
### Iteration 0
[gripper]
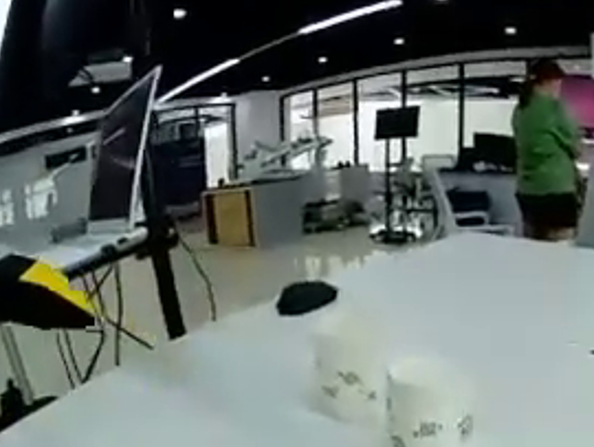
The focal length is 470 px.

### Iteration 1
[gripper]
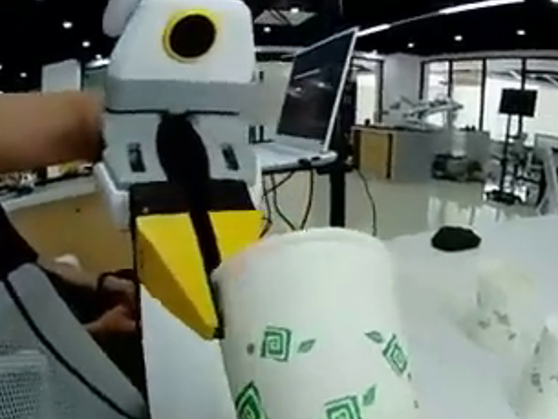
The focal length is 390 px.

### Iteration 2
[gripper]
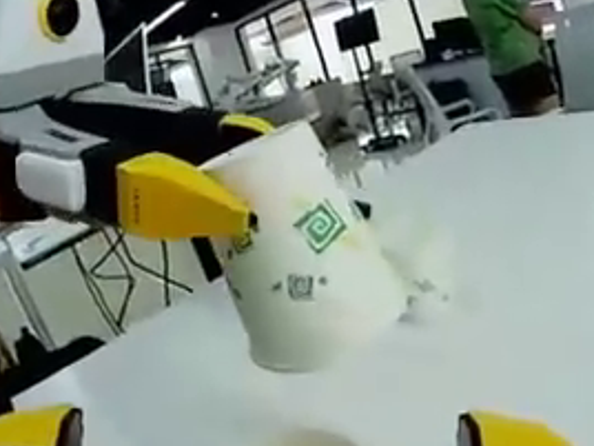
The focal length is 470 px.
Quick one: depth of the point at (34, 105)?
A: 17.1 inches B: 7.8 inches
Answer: B
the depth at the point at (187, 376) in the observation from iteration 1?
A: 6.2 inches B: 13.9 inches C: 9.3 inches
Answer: B
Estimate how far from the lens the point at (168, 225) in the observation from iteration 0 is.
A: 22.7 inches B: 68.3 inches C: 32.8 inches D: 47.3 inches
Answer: C
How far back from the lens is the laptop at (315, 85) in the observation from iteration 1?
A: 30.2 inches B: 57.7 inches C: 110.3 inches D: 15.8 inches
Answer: A
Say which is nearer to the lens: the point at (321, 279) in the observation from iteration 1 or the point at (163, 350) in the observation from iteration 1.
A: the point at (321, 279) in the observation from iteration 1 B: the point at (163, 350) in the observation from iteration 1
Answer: A
